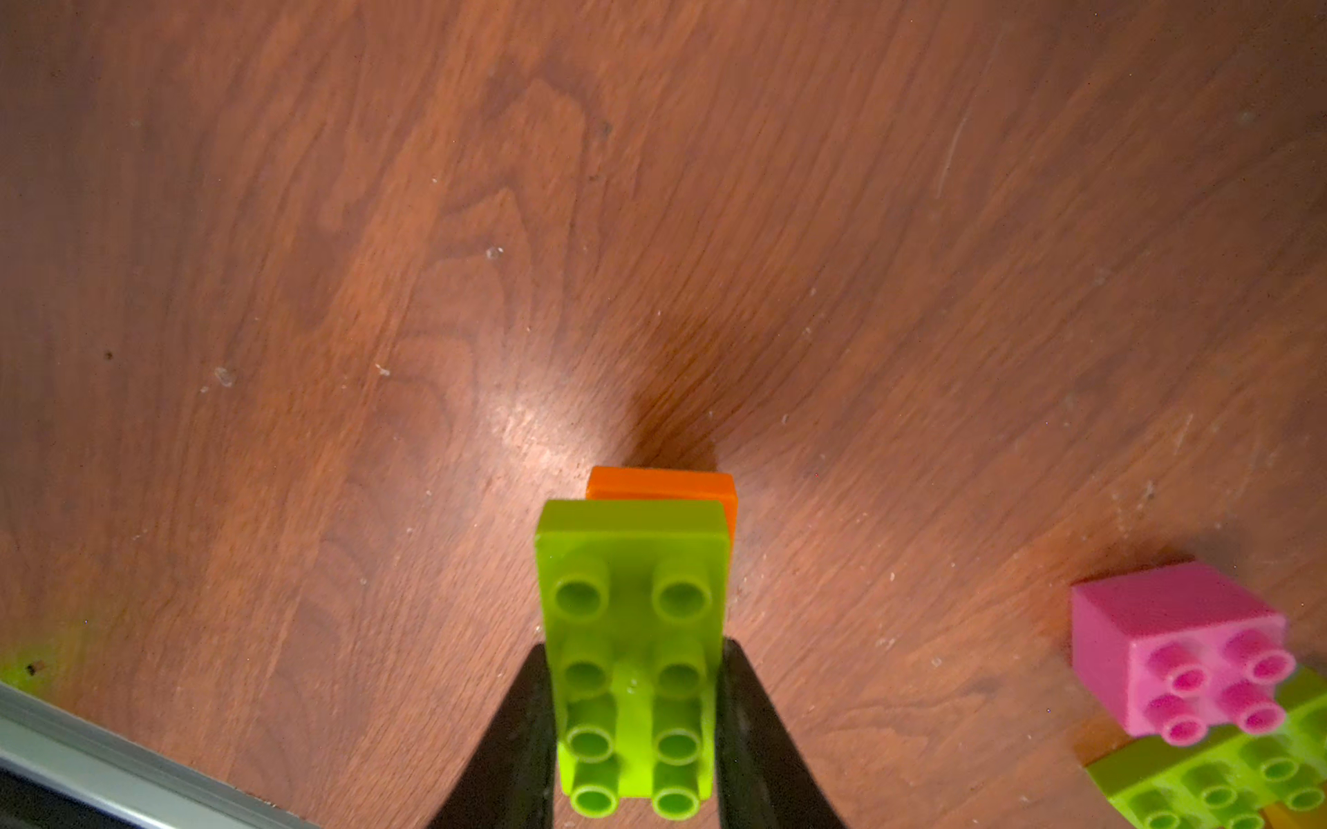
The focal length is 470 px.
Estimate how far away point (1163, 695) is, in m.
0.117
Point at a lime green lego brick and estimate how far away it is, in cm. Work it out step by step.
Position in the image: (630, 647)
Endpoints: (547, 658), (721, 659)
Size in the image = √((721 − 547)² + (659 − 658)²) = 174 px
Actual size ≈ 3.0 cm
Depth = focal length × actual size ÷ size in the image = 470 × 3.0 ÷ 174 = 8.1 cm
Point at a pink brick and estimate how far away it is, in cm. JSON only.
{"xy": [1176, 647], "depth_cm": 11.1}
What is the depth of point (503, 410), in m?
0.124
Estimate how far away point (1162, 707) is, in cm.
11.6
